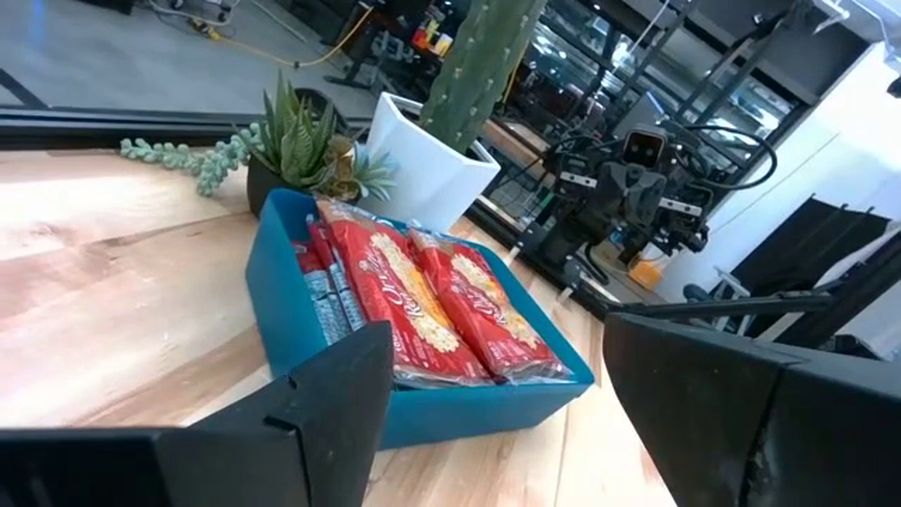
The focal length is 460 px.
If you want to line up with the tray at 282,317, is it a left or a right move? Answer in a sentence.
To bring the tool in line with the tray at 282,317, nudge it left.
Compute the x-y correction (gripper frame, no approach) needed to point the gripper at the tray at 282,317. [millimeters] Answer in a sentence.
Aligning the claw with the tray at 282,317 in the end effector's frame takes 119 mm to the left and 78 mm down.
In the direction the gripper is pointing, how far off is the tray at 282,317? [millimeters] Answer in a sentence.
Along where the gripper points, the separation between its tips and the tray at 282,317 is 160 mm.
